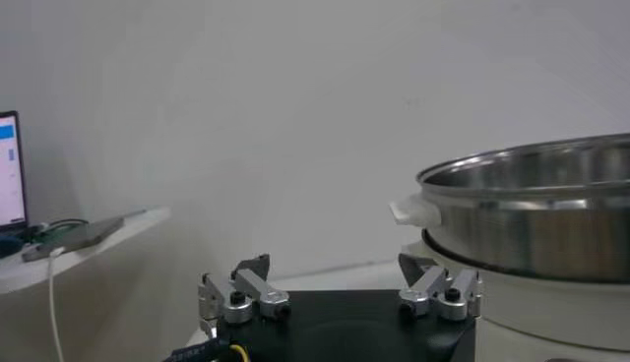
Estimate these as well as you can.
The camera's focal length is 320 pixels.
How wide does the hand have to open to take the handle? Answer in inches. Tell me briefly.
The physical width of the handle comes out to 2.1 in.
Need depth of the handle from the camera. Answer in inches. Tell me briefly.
The handle lies at roughly 13.5 in from the camera.
